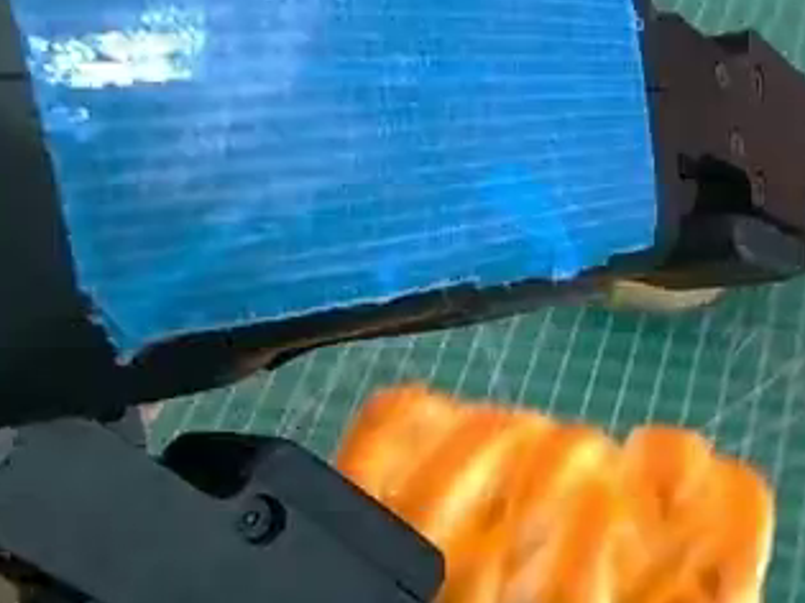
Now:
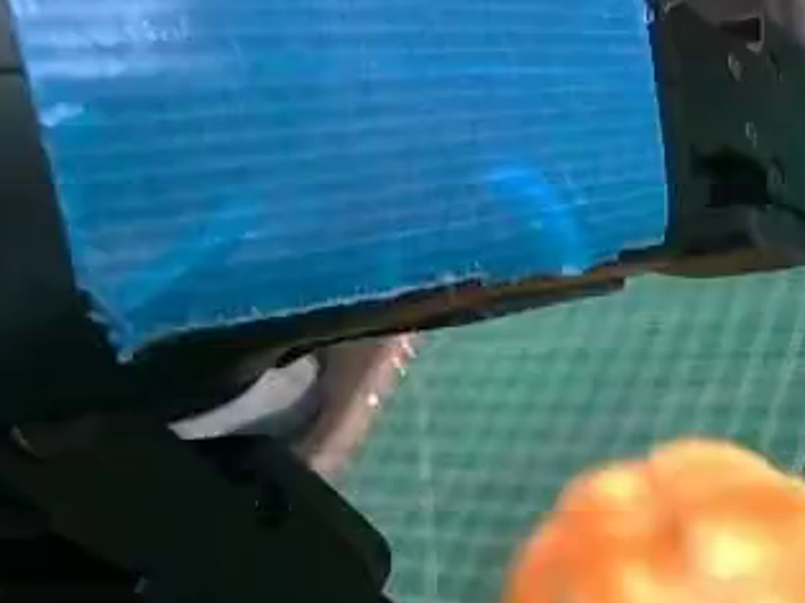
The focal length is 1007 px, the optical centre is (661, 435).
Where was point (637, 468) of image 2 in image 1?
hidden
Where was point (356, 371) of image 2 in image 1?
hidden
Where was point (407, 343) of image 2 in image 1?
out of view
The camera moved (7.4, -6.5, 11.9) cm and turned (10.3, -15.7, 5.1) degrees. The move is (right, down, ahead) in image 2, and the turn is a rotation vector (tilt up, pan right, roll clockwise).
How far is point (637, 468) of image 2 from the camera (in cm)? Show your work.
In image 1: hidden, so can't triangulate
Depth ≈ 19.6 cm
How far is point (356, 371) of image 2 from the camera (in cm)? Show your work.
In image 1: hidden, so can't triangulate
Depth ≈ 31.5 cm
